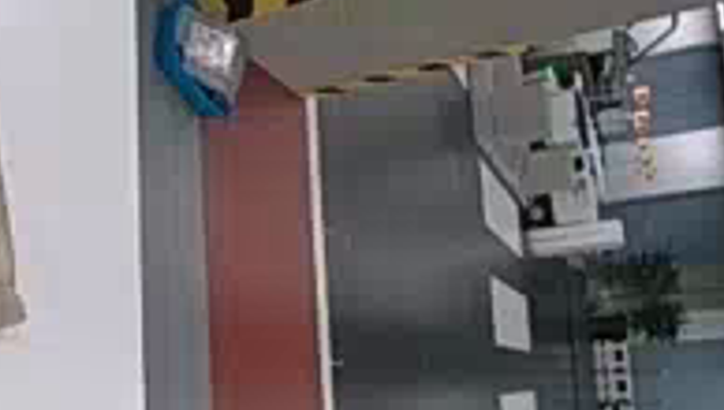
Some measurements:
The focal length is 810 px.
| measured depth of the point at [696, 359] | 15.0 metres |
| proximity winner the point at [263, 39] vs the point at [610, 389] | the point at [263, 39] |
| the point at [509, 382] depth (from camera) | 7.0 metres |
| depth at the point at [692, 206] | 14.9 metres |
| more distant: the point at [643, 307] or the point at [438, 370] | the point at [643, 307] |
